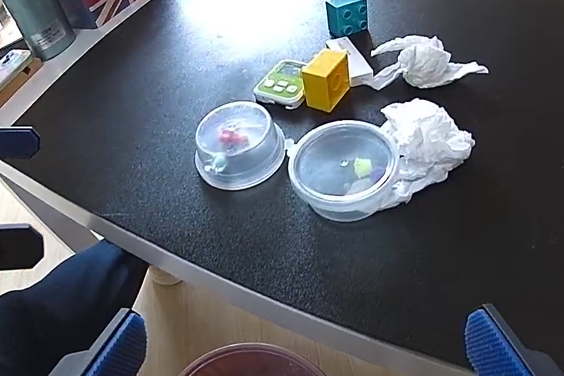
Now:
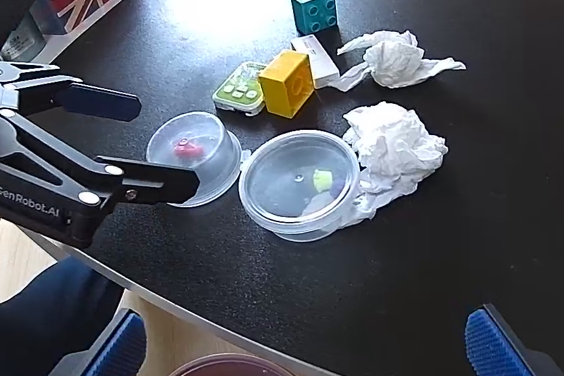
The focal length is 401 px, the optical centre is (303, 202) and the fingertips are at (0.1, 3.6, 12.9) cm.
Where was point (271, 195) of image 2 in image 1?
[318, 177]
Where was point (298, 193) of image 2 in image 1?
[342, 177]
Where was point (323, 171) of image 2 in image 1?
[363, 159]
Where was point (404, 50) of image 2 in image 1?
[434, 53]
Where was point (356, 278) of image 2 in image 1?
[394, 254]
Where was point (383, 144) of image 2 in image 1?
[419, 135]
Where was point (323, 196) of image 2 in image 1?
[363, 181]
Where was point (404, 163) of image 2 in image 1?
[438, 152]
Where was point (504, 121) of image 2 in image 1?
[523, 120]
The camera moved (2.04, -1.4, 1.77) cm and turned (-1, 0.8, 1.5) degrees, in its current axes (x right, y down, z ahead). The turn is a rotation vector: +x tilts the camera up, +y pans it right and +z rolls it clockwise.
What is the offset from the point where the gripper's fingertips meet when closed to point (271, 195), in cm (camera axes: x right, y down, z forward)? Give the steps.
Same point in image 1: (318, 177)
Lens distortion: small
Without the rotation = (318, 177) rotated by (1, -0.8, -1.5) degrees = (312, 170)
Disparity in x = 312 − 271 = 41 px
Pixels from centre = 312 − 303 = 9 px
Depth = (focal length × move right − pixels from centre × move ahead) ÷ disparity = (401 × 2.04 − 9 × 1.77) ÷ 41 = (818.04 − 15.93) ÷ 41 = 802.11 ÷ 41 = 19.6 cm
Right of the camera = (x − centre x) × depth ÷ focal length = (271 − 303) × 19.6 ÷ 401 = -1.6 cm
Down from the camera = (y − centre y) × depth ÷ focal length = (195 − 202) × 19.6 ÷ 401 = -0.3 cm
Offset = (right, down, depth) − fingertips = (-1.6, -0.3, 19.6) − (0.1, 3.6, 12.9) = (-1.7, -3.9, 6.7) cm
Between the fingers? no
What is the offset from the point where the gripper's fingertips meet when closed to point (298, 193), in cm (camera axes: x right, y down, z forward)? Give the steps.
Same point in image 1: (342, 177)
Lens distortion: small
Without the rotation = (342, 177) rotated by (1, -0.8, -1.5) degrees = (336, 169)
Disparity in x = 336 − 298 = 38 px
Pixels from centre = 336 − 303 = 33 px
Depth = (focal length × move right − pixels from centre × move ahead) ÷ disparity = (401 × 2.04 − 33 × 1.77) ÷ 38 = (818.04 − 58.41) ÷ 38 = 759.63 ÷ 38 = 20.0 cm
Right of the camera = (x − centre x) × depth ÷ focal length = (298 − 303) × 20.0 ÷ 401 = -0.2 cm
Down from the camera = (y − centre y) × depth ÷ focal length = (193 − 202) × 20.0 ÷ 401 = -0.4 cm
Offset = (right, down, depth) − fingertips = (-0.2, -0.4, 20.0) − (0.1, 3.6, 12.9) = (-0.3, -4.0, 7.1) cm
Between the fingers? no
